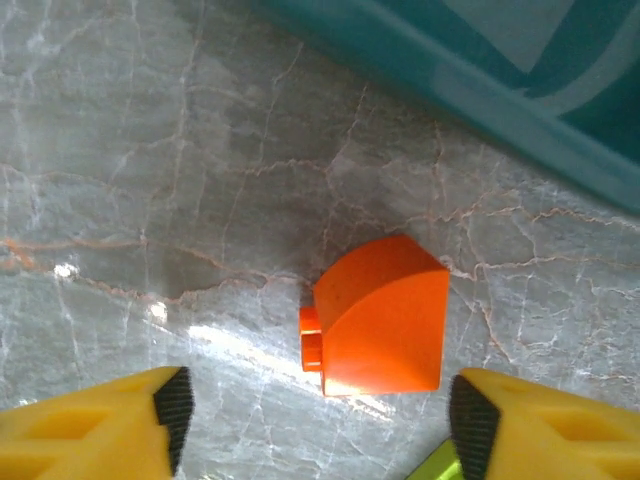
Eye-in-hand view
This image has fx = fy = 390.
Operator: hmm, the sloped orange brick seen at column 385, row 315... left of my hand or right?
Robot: right
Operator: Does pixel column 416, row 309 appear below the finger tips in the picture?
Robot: no
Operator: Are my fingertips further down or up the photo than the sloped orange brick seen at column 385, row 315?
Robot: down
